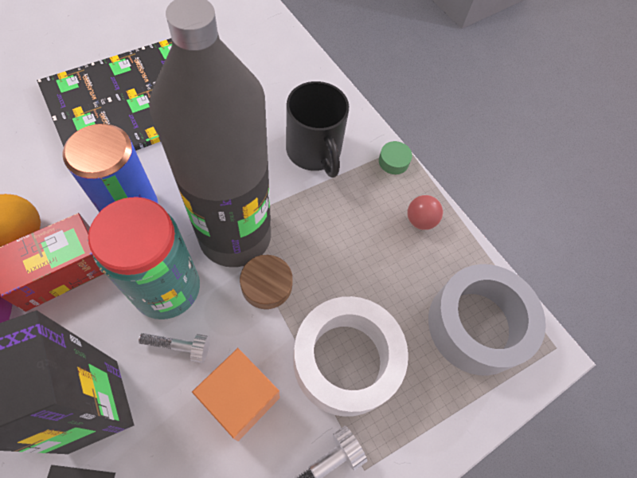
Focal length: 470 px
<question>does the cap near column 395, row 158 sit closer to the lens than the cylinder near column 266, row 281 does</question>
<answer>nope</answer>
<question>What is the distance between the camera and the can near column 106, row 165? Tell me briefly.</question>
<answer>The depth is 461 mm.</answer>
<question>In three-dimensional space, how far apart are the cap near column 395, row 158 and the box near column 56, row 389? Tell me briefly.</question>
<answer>Roughly 456 mm in a straight line.</answer>
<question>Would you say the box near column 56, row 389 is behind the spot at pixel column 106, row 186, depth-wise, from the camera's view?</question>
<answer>nope</answer>
